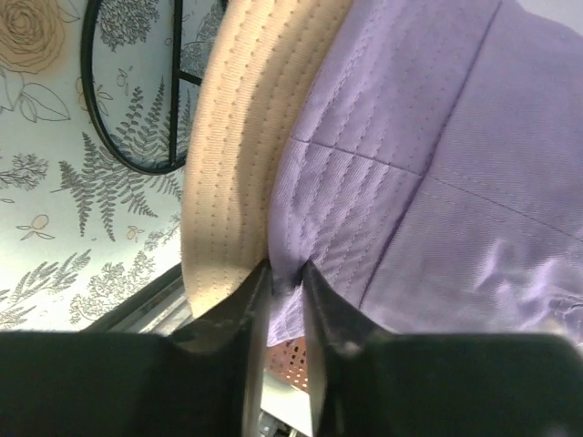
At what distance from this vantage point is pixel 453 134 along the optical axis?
0.133m

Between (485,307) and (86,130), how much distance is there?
21.5 cm

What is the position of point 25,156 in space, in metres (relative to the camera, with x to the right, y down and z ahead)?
(-0.124, -0.031, 0.161)

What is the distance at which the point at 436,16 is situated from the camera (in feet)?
0.404

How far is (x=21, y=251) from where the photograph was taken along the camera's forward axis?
175 millimetres

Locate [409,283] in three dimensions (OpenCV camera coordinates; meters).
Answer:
(0.048, 0.025, 0.148)

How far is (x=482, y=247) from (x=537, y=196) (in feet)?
0.096

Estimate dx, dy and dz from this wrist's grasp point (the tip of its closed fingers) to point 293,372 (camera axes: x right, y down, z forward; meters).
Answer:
(0.003, 0.367, 0.762)

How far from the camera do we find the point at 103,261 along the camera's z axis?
0.234 metres

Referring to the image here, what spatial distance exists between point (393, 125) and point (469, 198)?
0.041 m

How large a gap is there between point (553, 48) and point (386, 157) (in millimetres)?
77

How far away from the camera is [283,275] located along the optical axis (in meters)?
0.137

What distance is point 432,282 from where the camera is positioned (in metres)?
0.147

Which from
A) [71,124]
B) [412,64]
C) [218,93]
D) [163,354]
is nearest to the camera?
[163,354]

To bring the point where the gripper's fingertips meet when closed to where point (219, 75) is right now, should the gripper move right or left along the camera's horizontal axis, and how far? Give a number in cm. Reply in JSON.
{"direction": "left", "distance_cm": 1.8}

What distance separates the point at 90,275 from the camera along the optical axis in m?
0.227

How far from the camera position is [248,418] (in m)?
0.073

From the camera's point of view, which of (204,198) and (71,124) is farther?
(71,124)

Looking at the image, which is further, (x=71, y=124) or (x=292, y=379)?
(x=292, y=379)

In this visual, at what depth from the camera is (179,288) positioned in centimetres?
35.5

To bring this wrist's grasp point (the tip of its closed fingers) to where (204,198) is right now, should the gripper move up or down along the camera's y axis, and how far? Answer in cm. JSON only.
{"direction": "up", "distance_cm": 2.7}

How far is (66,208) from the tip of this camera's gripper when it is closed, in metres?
0.131

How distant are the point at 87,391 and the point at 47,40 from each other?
0.180 m

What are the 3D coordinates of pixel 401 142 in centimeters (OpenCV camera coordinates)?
(4.0, -3.0, 13.0)

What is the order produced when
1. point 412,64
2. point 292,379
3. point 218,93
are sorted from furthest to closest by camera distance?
1. point 292,379
2. point 412,64
3. point 218,93

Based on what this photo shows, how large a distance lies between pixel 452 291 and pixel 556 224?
0.048 meters

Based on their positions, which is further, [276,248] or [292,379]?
[292,379]
